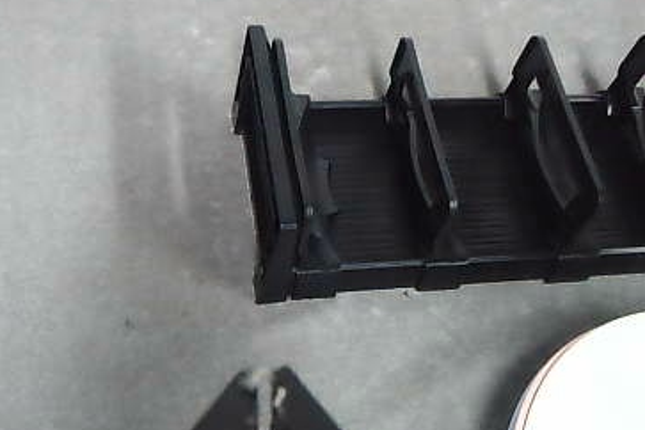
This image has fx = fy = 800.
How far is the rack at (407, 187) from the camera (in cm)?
42.9
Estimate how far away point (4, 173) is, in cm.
43.0
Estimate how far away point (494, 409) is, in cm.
40.2
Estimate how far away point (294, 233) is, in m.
0.353
